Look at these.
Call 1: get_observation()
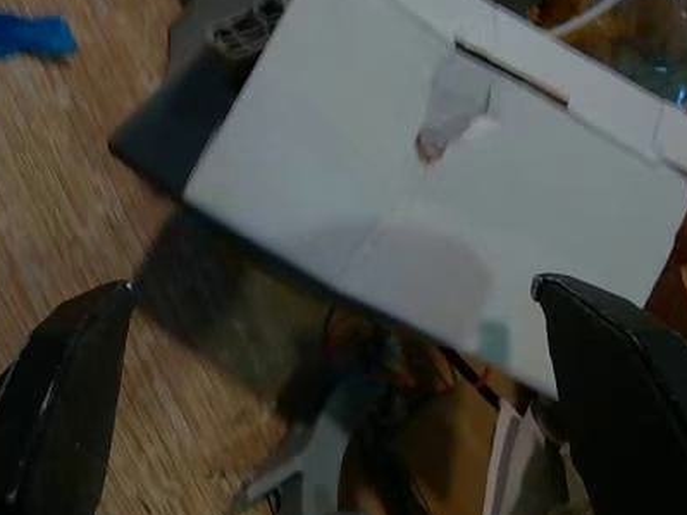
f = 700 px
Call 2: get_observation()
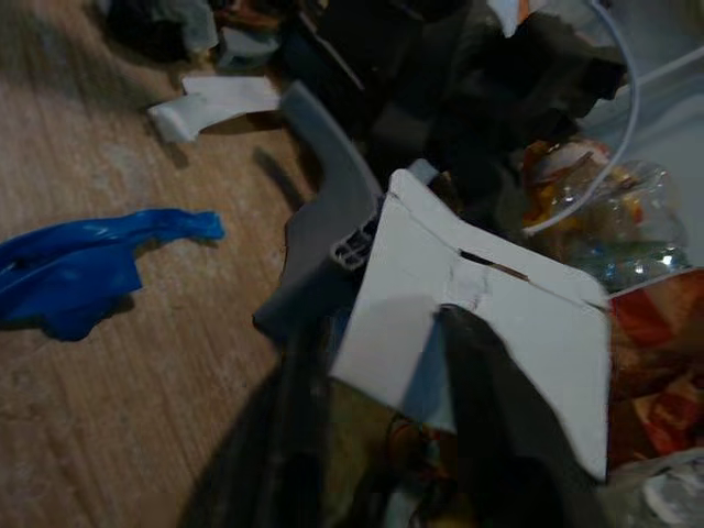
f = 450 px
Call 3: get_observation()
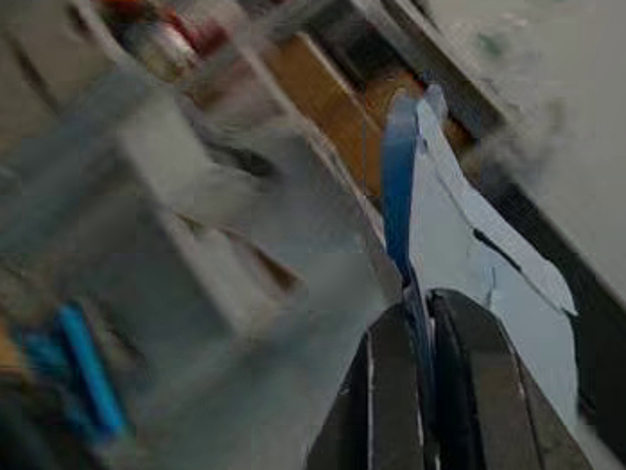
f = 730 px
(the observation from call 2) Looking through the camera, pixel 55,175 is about 13.8 cm away.
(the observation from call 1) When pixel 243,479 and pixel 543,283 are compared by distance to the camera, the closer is pixel 543,283.
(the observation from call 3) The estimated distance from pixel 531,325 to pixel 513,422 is 11.2 cm.
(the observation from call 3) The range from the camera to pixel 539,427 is 7.7 cm.
